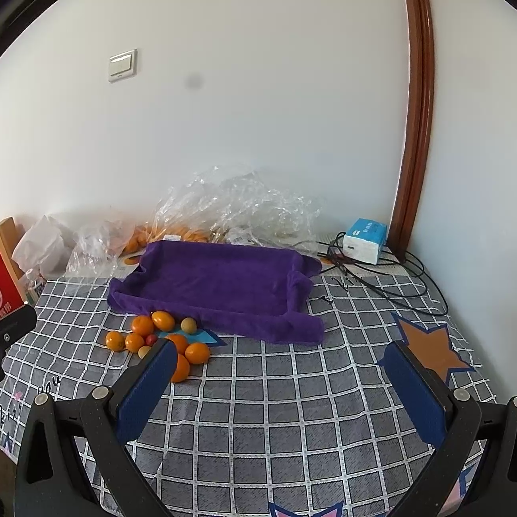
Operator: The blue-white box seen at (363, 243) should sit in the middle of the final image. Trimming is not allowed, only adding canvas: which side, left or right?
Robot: right
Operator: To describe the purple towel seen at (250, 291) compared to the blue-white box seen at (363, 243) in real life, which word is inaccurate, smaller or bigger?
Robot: smaller
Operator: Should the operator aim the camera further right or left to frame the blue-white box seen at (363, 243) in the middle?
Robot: right
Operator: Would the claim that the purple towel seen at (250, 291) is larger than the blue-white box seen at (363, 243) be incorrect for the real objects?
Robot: no
